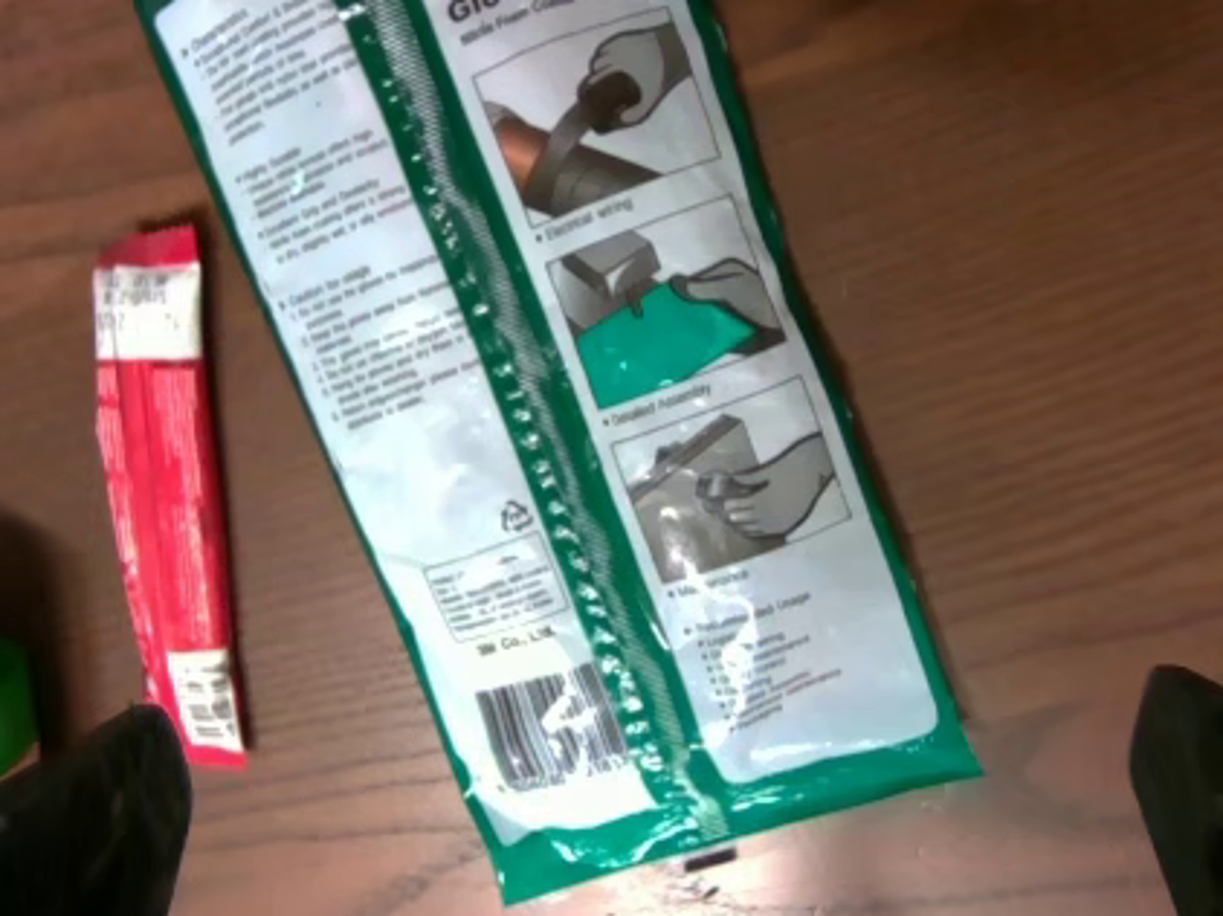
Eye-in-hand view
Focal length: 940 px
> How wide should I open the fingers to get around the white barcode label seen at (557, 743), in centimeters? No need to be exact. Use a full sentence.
The estimated width of the white barcode label seen at (557, 743) is 4 centimeters.
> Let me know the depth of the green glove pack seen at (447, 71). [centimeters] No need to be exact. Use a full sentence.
The green glove pack seen at (447, 71) appears at a camera distance of 22 centimeters.
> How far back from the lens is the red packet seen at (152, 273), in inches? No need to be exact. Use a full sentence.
The red packet seen at (152, 273) has a depth from the camera of 10 inches.
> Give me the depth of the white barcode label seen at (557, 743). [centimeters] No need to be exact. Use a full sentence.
The white barcode label seen at (557, 743) is at a depth of 25 centimeters.
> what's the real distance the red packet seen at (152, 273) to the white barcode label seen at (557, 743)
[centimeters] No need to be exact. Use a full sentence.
The real-world distance between the red packet seen at (152, 273) and the white barcode label seen at (557, 743) is approximately 16 centimeters.
